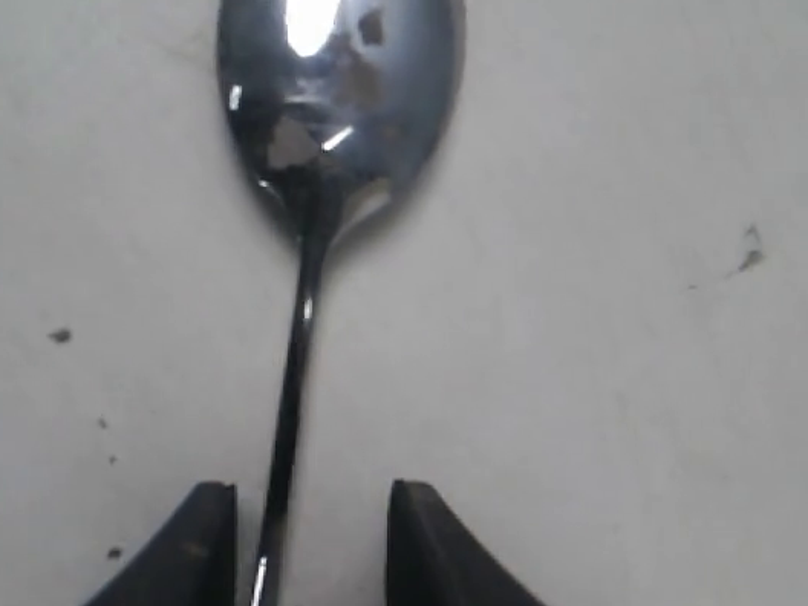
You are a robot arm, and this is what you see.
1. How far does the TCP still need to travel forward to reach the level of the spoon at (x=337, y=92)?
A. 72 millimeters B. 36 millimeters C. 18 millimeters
C.
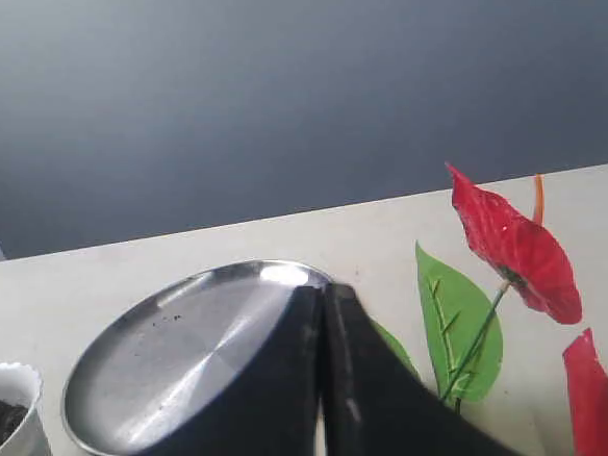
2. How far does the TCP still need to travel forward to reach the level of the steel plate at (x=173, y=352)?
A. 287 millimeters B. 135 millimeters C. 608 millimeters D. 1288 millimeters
A.
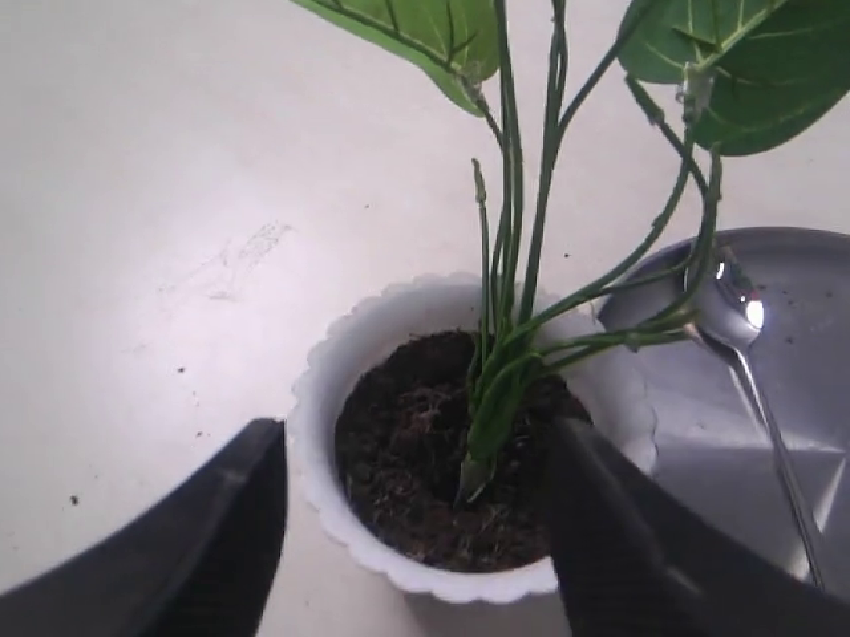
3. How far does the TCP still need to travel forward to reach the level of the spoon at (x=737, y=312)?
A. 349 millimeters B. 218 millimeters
B.
